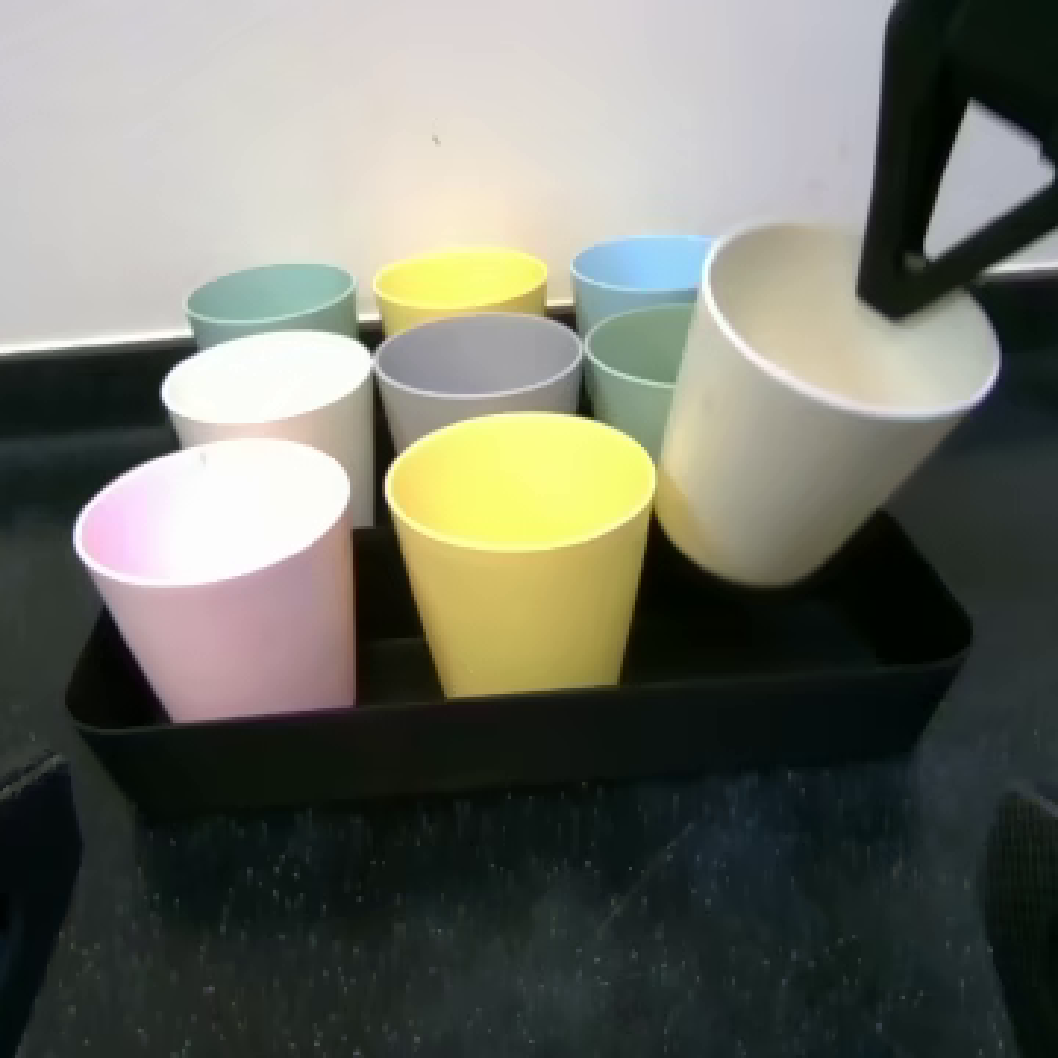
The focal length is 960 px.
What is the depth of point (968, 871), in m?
0.255
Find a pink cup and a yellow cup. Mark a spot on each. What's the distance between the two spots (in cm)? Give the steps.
Pink cup: at (216, 527), depth ≈ 30.0 cm
Yellow cup: at (521, 489), depth ≈ 31.2 cm
Offset in the image plane ≈ 9.7 cm
Depth offset = 31.2 − 30.0 = 1.2 cm
Distance = √(offset in the image plane² + depth offset²) = √(9.7² + 1.2²) = 9.8 cm
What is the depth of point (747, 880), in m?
0.258
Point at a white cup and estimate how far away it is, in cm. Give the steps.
Location: (803, 407)
Edges: (685, 349), (909, 473)
Size in the image = √((909 − 685)² + (473 − 349)²) = 256 px
Actual size ≈ 6.6 cm
Distance from the camera = focal length × actual size ÷ size in the image = 960 × 6.6 ÷ 256 = 24.8 cm
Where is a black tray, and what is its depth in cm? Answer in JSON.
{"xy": [841, 689], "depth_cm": 26.9}
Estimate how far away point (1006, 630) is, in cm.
33.6
